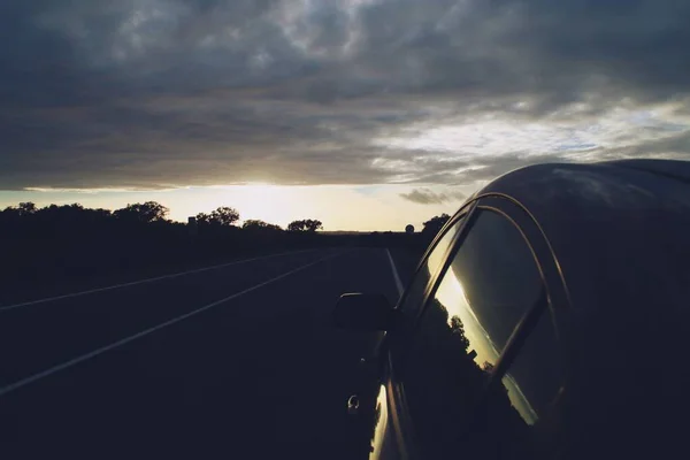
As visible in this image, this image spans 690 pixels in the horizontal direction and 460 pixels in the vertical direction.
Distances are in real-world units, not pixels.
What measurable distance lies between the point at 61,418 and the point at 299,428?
2310 millimetres

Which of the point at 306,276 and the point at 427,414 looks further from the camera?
the point at 306,276

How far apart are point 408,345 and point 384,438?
618 millimetres

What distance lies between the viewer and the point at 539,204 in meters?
1.89

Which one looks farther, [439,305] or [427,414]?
[439,305]

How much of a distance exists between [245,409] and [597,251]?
605 centimetres

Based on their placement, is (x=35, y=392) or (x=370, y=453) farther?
(x=35, y=392)

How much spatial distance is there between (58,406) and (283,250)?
68464mm

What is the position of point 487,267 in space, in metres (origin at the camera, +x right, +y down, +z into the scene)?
(0.49, 0.13, 2.49)

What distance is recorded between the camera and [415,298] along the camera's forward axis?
389cm

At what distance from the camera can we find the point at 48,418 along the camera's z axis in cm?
688

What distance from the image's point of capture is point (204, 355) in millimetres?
10203

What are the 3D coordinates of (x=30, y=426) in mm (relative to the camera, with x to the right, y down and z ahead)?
(-2882, 1796, 6598)

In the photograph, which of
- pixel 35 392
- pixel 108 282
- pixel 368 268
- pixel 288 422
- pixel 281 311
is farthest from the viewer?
pixel 368 268

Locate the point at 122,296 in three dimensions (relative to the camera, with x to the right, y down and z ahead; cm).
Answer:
(-597, 177, 1933)

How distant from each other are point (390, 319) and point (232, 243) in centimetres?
5901

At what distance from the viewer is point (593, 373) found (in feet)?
4.48

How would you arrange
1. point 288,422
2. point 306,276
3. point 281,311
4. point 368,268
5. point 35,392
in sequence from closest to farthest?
point 288,422, point 35,392, point 281,311, point 306,276, point 368,268

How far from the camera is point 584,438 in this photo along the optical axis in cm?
132

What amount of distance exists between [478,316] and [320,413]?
4.93 metres

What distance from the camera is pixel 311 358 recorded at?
33.6 ft

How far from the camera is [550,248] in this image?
169cm

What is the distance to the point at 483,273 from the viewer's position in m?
2.54
